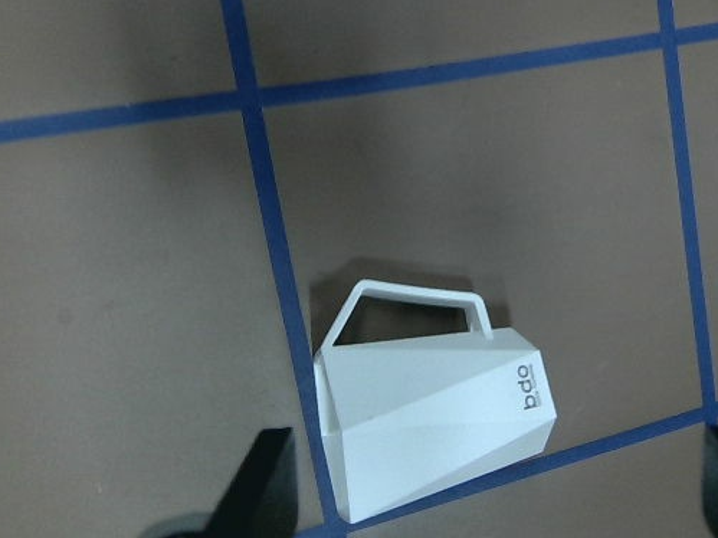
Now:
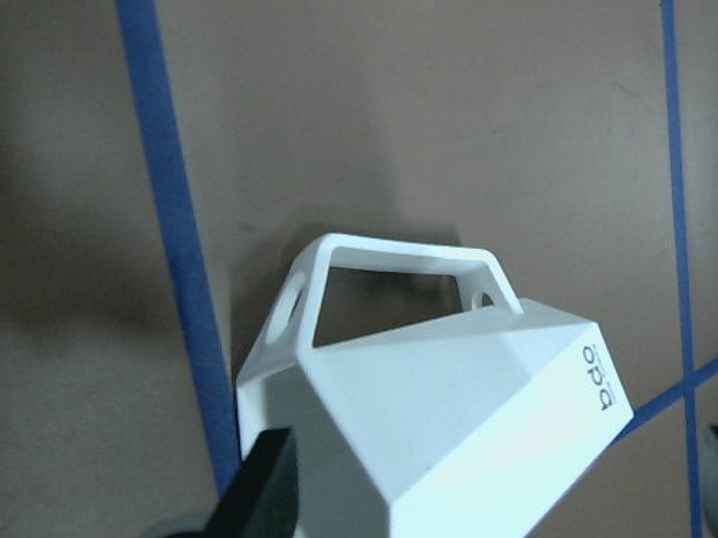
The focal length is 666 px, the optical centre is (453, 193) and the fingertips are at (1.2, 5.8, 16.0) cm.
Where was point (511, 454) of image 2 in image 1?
[437, 423]
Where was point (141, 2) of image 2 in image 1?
[263, 155]
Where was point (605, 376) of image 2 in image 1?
[535, 387]
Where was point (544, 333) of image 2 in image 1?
[492, 353]
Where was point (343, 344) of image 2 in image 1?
[353, 345]
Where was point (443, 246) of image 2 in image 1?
[443, 291]
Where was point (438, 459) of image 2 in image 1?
[378, 415]
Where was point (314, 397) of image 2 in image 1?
[326, 373]
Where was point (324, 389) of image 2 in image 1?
[329, 369]
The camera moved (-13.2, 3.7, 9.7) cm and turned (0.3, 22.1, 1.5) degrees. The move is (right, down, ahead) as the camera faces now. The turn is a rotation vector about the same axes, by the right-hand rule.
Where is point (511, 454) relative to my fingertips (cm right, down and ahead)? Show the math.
In image 1: (437, 423)
Lens distortion: small
Without the rotation = (437, 423) rotated by (-0.3, -22.1, -1.5) degrees = (170, 451)
Shift in x = 170 − 511 = -341 px
Pixels from centre = 170 − 453 = -283 px
Depth = (focal length × move right − pixels from centre × move ahead) ÷ shift = (666 × (-13.2) − (-283) × 9.7) ÷ (-341) = (-8791.2 − (-2745.1)) ÷ (-341) = -6046.1 ÷ (-341) = 17.7 cm
Right of the camera = (x − centre x) × depth ÷ focal length = (511 − 453) × 17.7 ÷ 666 = 1.5 cm
Down from the camera = (y − centre y) × depth ÷ focal length = (454 − 193) × 17.7 ÷ 666 = 6.9 cm
From the fingertips = (right, down, depth) − fingertips = (1.5, 6.9, 17.7) − (1.2, 5.8, 16.0) = (0.3, 1.1, 1.7) cm
If I closed now, would that point be between the fingertips? no
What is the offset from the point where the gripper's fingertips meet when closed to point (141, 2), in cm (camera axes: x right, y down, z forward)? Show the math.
In image 1: (263, 155)
Lens distortion: small
Without the rotation = (263, 155) rotated by (-0.3, -22.1, -1.5) degrees = (-69, 161)
Shift in x = -69 − 141 = -210 px
Pixels from centre = -69 − 453 = -522 px
Depth = (focal length × move right − pixels from centre × move ahead) ÷ shift = (666 × (-13.2) − (-522) × 9.7) ÷ (-210) = (-8791.2 − (-5063.4)) ÷ (-210) = -3727.8 ÷ (-210) = 17.8 cm
Right of the camera = (x − centre x) × depth ÷ focal length = (141 − 453) × 17.8 ÷ 666 = -8.3 cm
Down from the camera = (y − centre y) × depth ÷ focal length = (2 − 193) × 17.8 ÷ 666 = -5.1 cm
From the fingertips = (right, down, depth) − fingertips = (-8.3, -5.1, 17.8) − (1.2, 5.8, 16.0) = (-9.5, -10.9, 1.8) cm
If I closed now, would that point be between the fingertips? no
